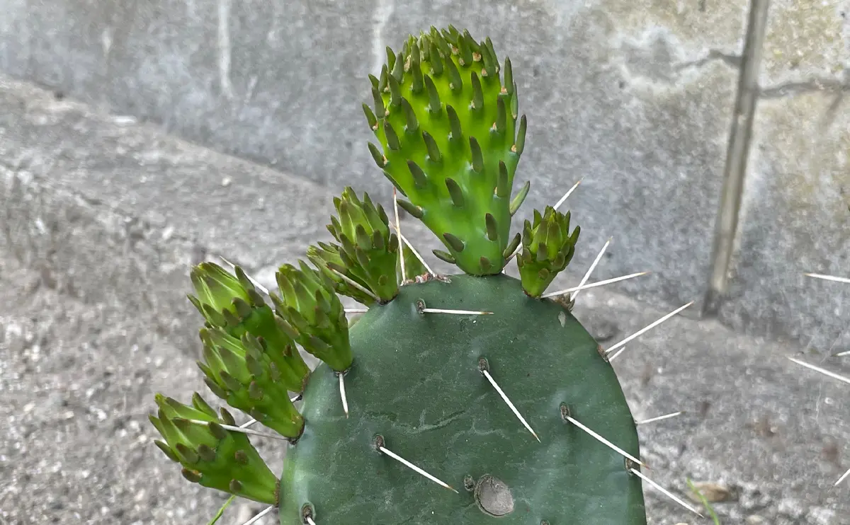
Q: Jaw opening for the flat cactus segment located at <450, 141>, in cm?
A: 4.5 cm.
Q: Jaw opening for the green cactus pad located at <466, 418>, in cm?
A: 9.6 cm.
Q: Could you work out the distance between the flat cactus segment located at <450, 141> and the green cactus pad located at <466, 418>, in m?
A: 0.083 m.
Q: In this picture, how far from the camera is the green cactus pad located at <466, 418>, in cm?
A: 35.8 cm.
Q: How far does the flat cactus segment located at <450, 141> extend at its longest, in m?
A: 0.074 m.
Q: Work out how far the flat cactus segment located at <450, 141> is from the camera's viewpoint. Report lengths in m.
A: 0.351 m.
